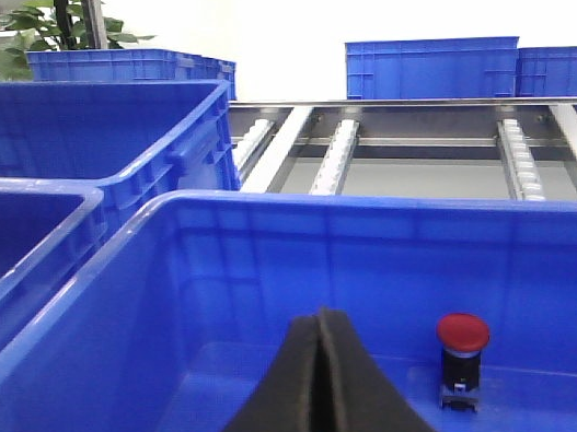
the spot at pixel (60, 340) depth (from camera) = 33 cm
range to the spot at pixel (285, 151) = 90 cm
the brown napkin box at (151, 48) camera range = no brown napkin box in this image
